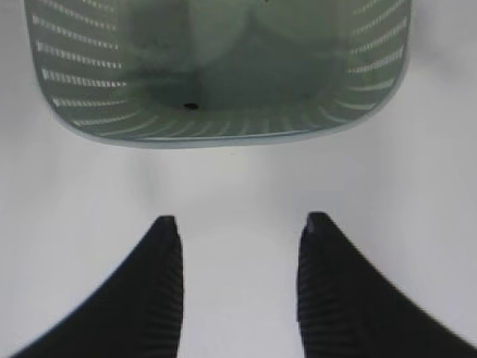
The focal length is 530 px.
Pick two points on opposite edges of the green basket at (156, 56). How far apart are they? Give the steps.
Physical size: about 15.2 cm
Edges: (26, 11), (410, 11)
Size in pixels = 410 - 26 = 384 px
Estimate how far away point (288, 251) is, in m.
0.287
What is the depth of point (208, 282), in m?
0.289
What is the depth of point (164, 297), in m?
0.095
